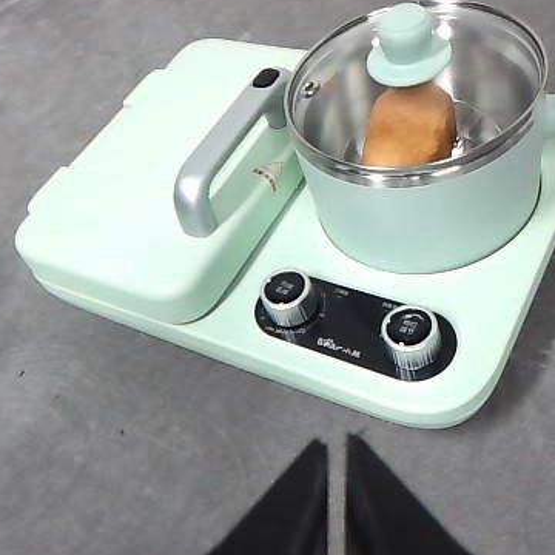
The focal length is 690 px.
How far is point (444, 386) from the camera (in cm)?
39.0
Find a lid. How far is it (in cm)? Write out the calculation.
Position in the image: (480, 54)
Endpoints: (292, 123), (545, 60)
Apparent size = √((545 − 292)² + (123 − 60)²) = 261 px
True size ≈ 15.1 cm
Distance from the camera = focal length × true size / apparent size = 690 × 15.1 / 261 = 39.9 cm
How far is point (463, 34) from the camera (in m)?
0.433
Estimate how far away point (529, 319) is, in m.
0.467
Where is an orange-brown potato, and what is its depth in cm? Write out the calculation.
Position in the image: (410, 124)
Endpoints: (370, 124), (454, 124)
Apparent size = 454 − 370 = 84 px
True size ≈ 4.9 cm
Distance from the camera = focal length × true size / apparent size = 690 × 4.9 / 84 = 40.3 cm
